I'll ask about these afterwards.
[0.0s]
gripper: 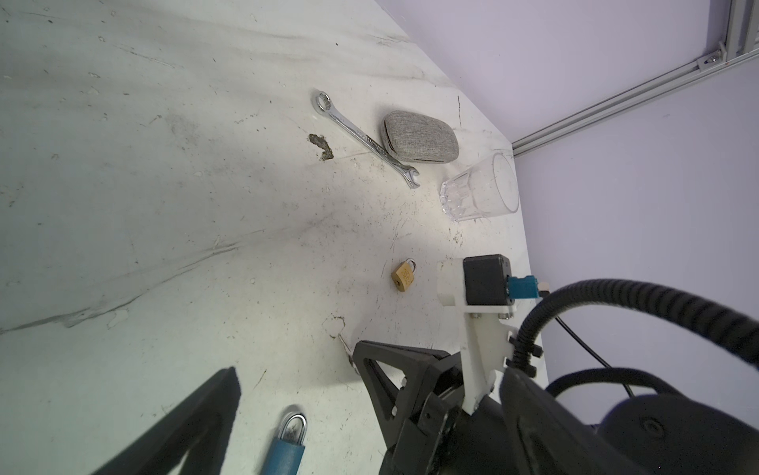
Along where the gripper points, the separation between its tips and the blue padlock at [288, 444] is 1.9 inches.
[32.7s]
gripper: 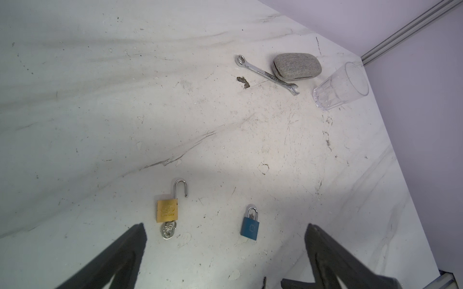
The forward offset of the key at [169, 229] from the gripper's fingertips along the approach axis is 3.0 inches.
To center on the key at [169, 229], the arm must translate left.
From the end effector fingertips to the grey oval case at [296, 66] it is 15.2 inches.
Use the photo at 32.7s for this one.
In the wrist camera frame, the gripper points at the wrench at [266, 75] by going up.
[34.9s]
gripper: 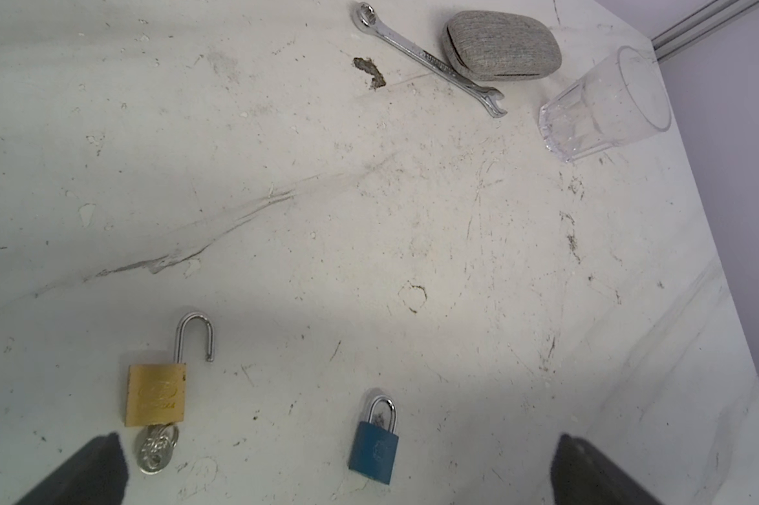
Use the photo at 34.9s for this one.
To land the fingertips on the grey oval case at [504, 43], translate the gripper 6.0 inches to the right, 1.6 inches up and 14.2 inches forward.
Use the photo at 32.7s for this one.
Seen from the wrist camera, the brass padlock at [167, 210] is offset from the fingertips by 2.9 inches to the left.
